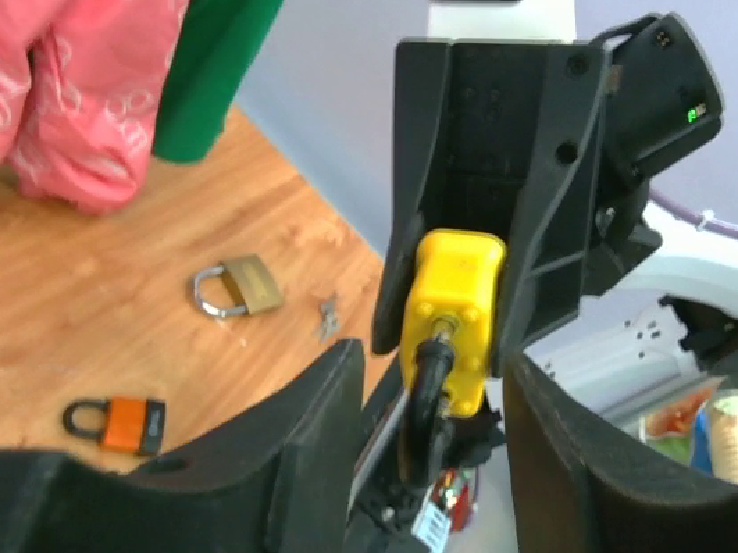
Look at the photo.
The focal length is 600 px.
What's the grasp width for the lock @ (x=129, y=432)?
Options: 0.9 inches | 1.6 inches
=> 1.6 inches
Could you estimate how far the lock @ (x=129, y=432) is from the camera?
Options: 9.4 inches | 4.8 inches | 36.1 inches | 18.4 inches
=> 18.4 inches
